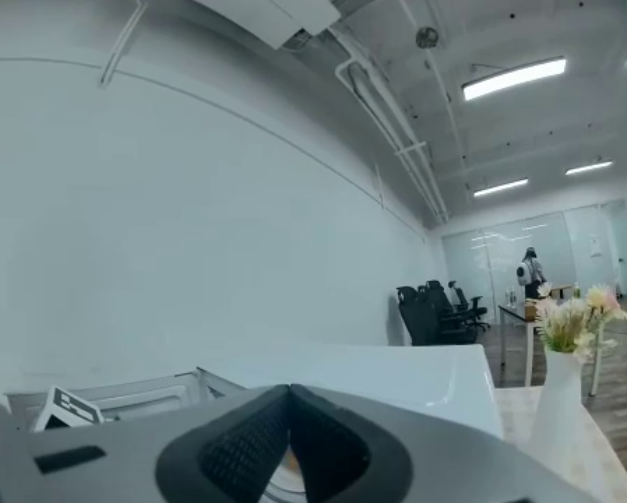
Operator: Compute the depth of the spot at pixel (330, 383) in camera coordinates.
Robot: 8.6 inches
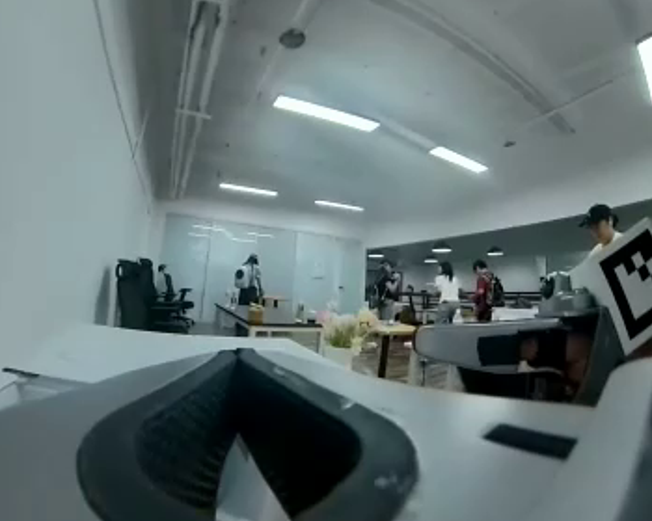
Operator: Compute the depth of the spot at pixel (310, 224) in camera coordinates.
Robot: 212.3 inches
